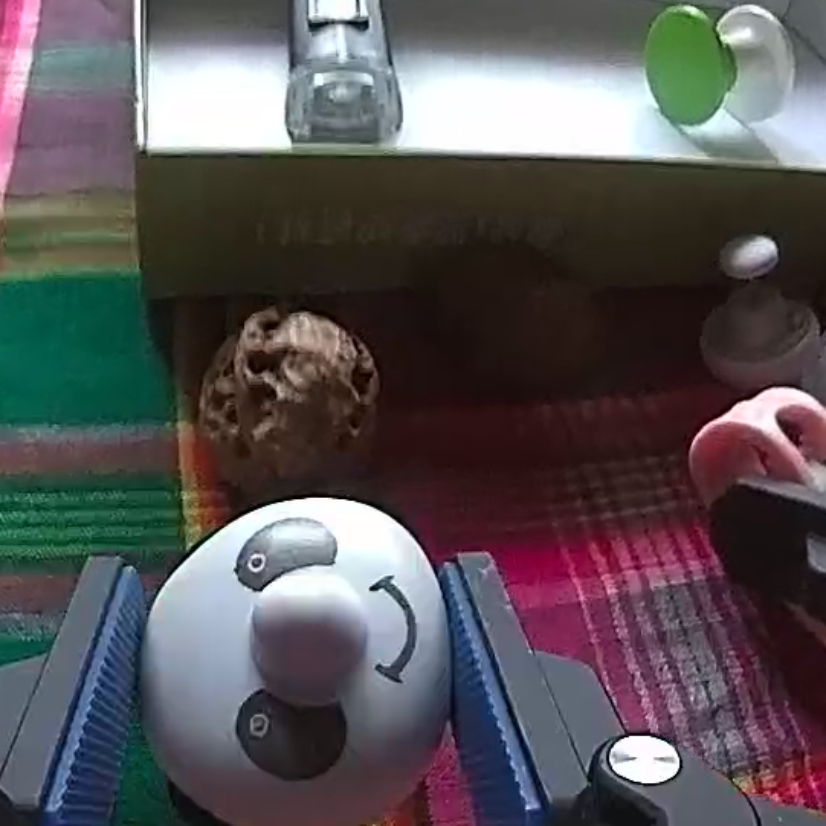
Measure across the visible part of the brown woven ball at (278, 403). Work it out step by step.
Physical size ≈ 2.8 cm
Edge pixels: (200, 395), (375, 415)
Apparent size = √((375 - 200)² + (415 - 395)²) = 176 px
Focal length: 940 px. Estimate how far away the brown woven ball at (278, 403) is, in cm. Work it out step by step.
Depth = focal length × physical size / apparent size = 940 × 2.8 / 176 = 15.0 cm
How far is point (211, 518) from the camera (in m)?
0.152
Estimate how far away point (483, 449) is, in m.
0.165
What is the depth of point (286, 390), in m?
0.140
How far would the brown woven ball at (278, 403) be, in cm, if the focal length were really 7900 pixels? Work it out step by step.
Depth = focal length × physical size / apparent size = 7900 × 2.8 / 176 = 125.7 cm
